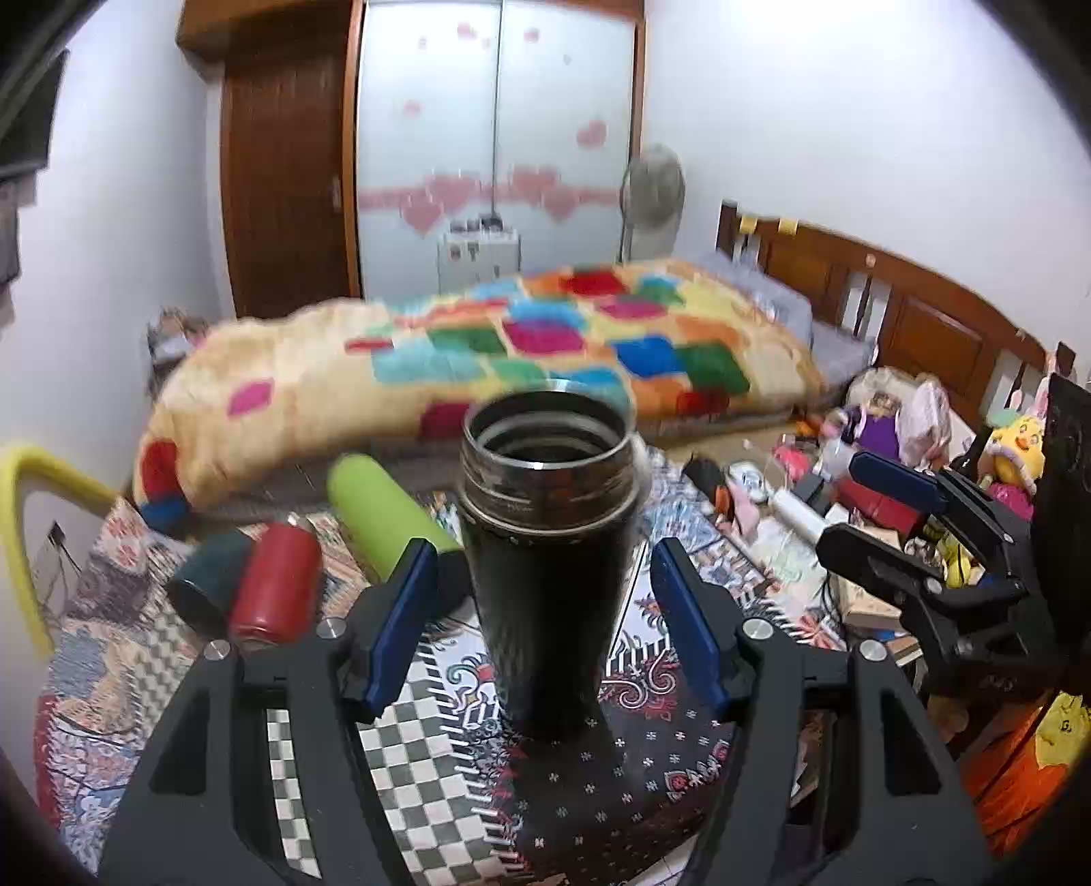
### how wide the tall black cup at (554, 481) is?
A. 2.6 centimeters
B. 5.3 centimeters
B. 5.3 centimeters

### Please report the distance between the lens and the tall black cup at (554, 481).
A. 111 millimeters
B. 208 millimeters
A. 111 millimeters

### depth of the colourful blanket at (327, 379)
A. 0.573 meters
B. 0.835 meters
A. 0.573 meters

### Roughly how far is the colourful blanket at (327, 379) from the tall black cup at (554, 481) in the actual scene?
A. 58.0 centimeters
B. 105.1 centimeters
A. 58.0 centimeters

